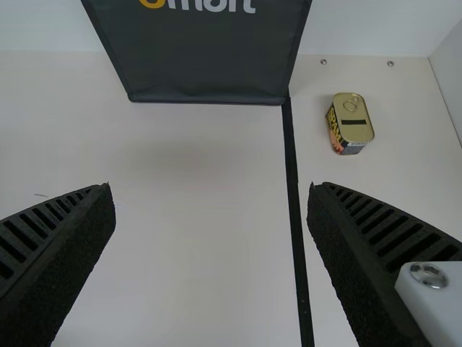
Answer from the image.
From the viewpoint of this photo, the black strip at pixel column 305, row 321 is 38.2 cm away.
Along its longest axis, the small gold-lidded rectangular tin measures 10.7 cm.
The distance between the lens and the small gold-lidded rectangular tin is 45.9 cm.
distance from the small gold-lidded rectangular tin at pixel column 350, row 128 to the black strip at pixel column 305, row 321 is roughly 29.9 cm
